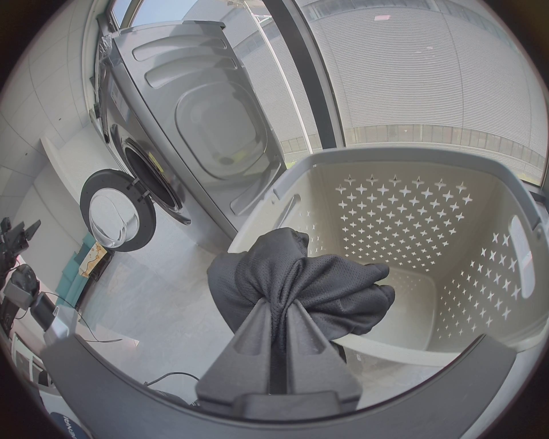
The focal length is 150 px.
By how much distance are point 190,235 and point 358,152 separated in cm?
82.8

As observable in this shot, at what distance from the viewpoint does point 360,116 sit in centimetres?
50.0

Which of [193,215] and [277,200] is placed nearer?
[277,200]

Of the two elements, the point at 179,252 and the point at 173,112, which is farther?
the point at 179,252

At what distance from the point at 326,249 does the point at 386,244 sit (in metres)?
0.15

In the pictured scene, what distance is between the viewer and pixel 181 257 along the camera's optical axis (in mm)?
835

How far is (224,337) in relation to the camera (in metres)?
0.40

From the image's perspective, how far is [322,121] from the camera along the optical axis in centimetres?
51.2

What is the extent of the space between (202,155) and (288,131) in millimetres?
571

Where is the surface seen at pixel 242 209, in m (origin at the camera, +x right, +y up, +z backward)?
(-0.094, 0.027, -0.427)

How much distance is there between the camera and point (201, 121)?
288 millimetres

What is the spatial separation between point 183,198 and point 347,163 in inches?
14.98

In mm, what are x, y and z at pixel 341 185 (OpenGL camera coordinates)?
(126, 63, -262)

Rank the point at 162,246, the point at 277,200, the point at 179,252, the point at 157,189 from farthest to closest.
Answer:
the point at 162,246 → the point at 179,252 → the point at 157,189 → the point at 277,200

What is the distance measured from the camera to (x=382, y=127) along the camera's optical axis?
48.0cm

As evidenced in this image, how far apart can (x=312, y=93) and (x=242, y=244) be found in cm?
60.1

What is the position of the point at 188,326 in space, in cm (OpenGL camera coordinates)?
(-35.6, -44.1, -47.1)

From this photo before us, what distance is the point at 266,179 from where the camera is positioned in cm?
50.3

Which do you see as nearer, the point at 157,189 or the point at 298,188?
the point at 298,188

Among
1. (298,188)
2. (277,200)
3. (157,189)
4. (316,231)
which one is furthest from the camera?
(157,189)

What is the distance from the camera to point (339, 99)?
476mm

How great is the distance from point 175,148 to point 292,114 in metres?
0.59

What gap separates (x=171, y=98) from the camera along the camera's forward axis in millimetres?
220
